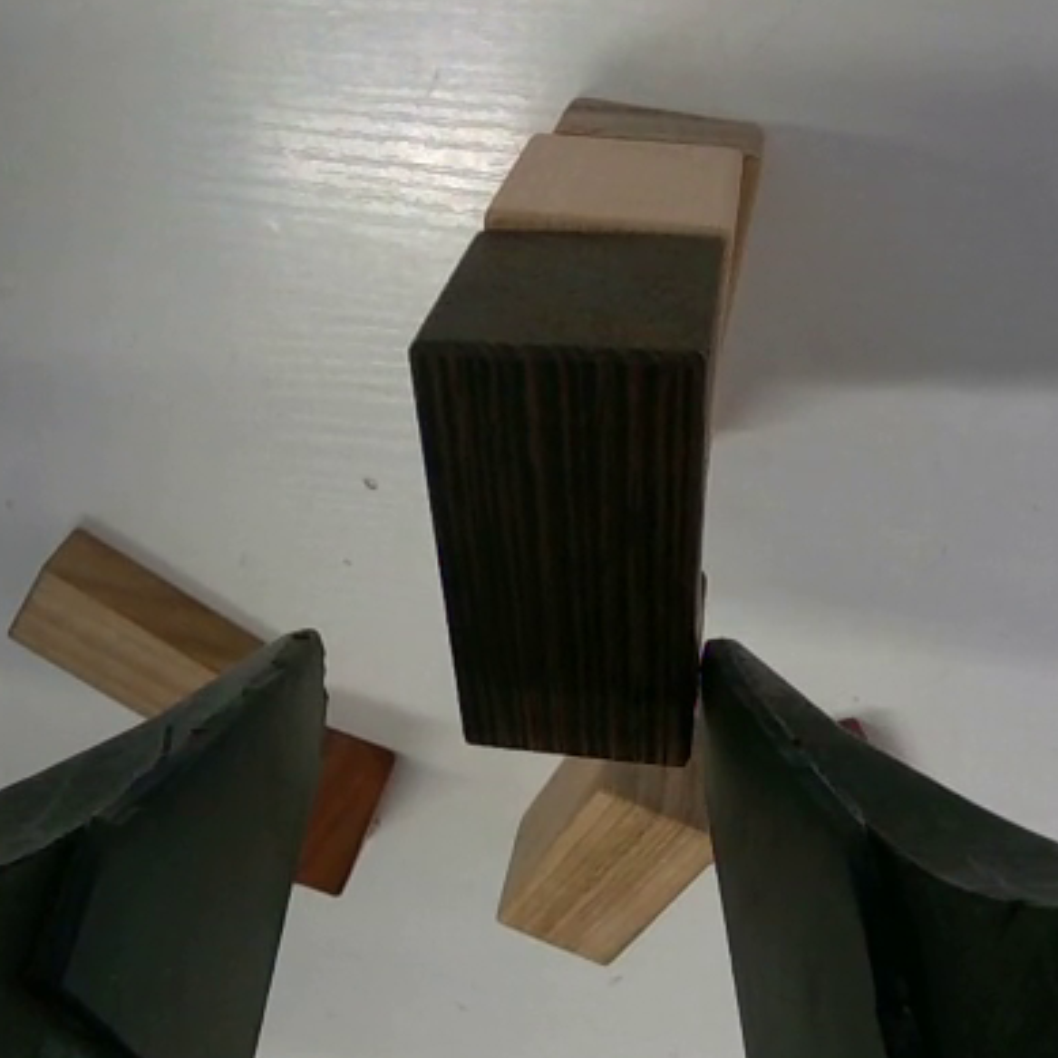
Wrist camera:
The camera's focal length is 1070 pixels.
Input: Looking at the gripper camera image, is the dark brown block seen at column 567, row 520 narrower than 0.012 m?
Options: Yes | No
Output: No
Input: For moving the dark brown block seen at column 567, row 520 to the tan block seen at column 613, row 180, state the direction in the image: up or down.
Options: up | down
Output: up
